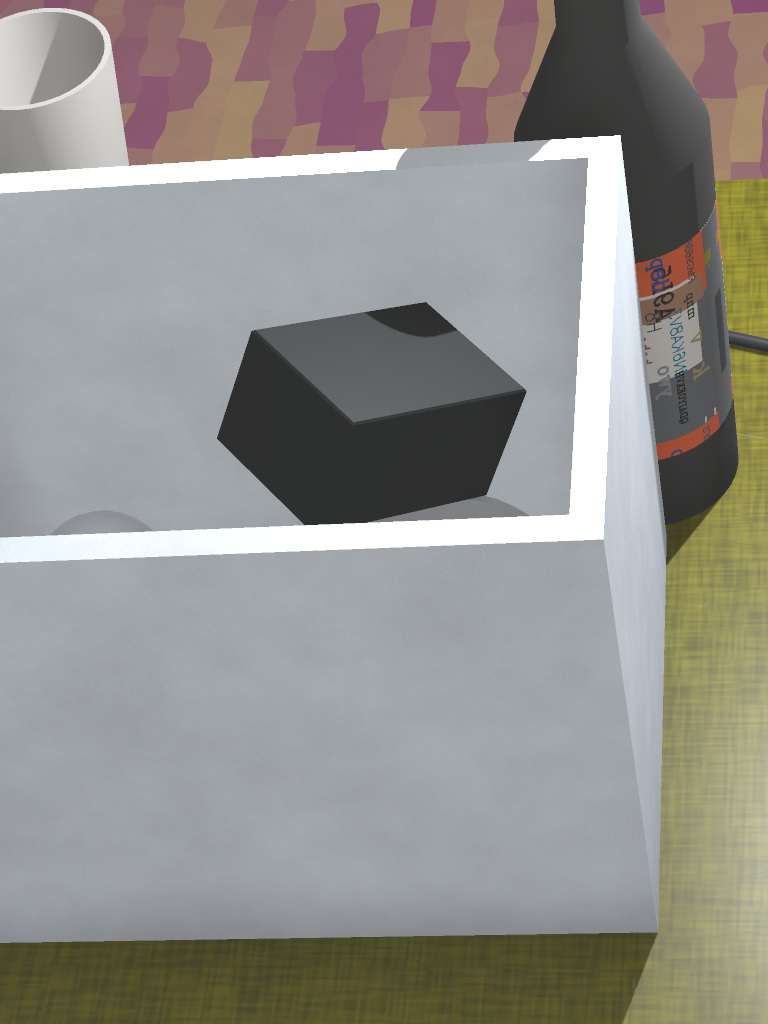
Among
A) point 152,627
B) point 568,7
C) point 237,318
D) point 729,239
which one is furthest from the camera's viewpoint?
point 729,239

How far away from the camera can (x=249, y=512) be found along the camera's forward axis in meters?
1.203

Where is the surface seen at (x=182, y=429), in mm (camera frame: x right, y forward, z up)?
(-82, 1169, 34)

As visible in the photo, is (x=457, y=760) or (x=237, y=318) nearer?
(x=457, y=760)

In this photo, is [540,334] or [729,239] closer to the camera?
[540,334]

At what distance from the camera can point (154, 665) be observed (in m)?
0.983

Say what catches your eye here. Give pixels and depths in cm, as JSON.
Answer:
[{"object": "box", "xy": [369, 414], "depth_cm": 99.6}]

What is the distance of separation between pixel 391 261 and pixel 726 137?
164.5cm

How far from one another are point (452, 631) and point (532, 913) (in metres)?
0.164

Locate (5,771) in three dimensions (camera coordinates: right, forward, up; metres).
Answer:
(-0.137, 1.035, -0.094)

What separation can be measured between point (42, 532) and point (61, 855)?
0.196 metres

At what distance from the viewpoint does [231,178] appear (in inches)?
42.05

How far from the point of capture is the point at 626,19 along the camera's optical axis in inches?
41.51

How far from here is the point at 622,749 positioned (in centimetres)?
99.6

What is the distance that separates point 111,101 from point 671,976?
0.502 m

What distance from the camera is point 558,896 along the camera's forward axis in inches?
41.88

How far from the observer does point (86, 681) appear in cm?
99.3

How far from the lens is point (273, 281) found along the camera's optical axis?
3.623 feet
